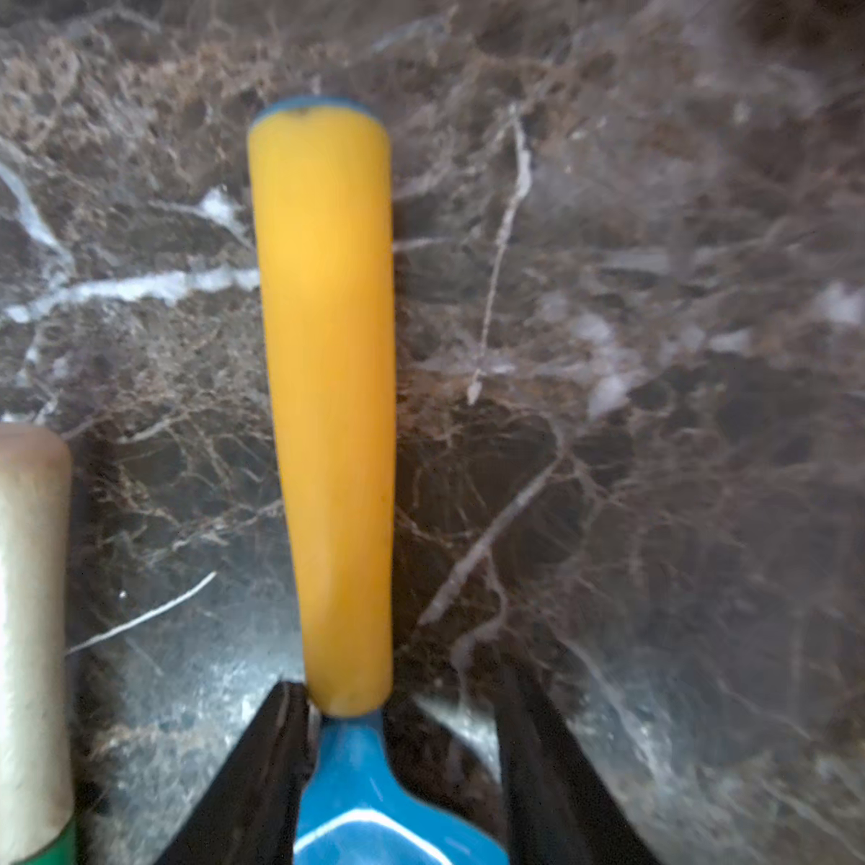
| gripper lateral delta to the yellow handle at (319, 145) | 1.7 cm left |
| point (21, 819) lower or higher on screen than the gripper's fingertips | lower |
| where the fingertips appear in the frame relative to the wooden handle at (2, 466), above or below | below |
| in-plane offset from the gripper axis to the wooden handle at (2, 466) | 7.8 cm left, then 4.2 cm up |
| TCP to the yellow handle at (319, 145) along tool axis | 2.8 cm |
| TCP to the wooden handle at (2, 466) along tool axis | 1.6 cm |
